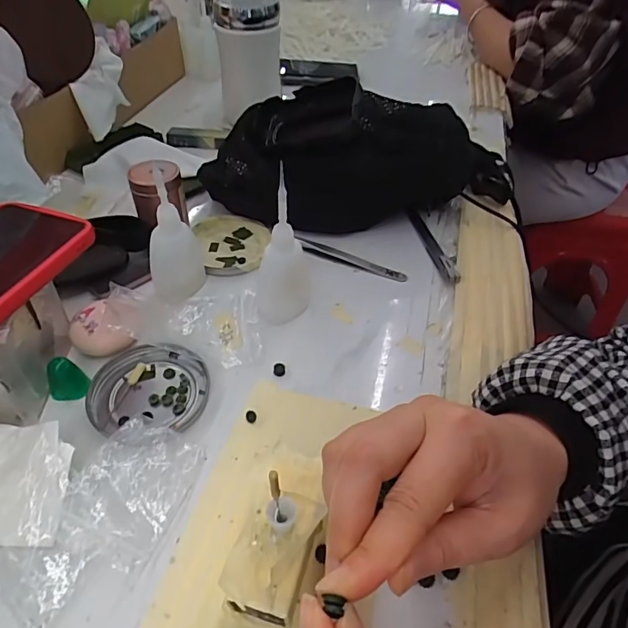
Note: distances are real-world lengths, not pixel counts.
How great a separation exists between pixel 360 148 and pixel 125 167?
0.911ft

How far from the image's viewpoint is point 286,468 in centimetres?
26.4

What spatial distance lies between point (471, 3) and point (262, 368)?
39.98 inches

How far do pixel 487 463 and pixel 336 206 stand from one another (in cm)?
30.9

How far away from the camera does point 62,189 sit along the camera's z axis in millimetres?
508

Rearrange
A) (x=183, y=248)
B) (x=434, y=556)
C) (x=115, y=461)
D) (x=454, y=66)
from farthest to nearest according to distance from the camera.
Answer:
(x=454, y=66) > (x=183, y=248) > (x=115, y=461) > (x=434, y=556)

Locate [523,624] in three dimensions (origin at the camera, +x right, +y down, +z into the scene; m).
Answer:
(0.106, 0.157, 0.243)

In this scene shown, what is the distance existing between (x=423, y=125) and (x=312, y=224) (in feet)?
0.436

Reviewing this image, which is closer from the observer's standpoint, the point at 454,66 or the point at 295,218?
the point at 295,218

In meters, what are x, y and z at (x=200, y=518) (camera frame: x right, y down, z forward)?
(-0.065, 0.118, 0.276)

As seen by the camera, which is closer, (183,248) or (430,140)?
(183,248)

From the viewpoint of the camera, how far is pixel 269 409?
32.7 cm

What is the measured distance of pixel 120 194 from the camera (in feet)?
1.665

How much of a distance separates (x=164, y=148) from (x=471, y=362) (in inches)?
16.58

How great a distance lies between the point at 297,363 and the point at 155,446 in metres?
0.116

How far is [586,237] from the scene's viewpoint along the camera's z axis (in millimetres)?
1063

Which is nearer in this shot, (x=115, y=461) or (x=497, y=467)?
(x=497, y=467)

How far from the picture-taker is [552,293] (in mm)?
1521

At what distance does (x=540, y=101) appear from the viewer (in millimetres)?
745

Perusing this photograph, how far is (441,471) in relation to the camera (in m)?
0.185

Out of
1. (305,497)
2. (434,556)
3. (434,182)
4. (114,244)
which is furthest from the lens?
(434,182)

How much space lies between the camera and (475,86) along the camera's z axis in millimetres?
722

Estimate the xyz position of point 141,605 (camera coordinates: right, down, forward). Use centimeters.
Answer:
(-8.8, 14.8, 24.4)
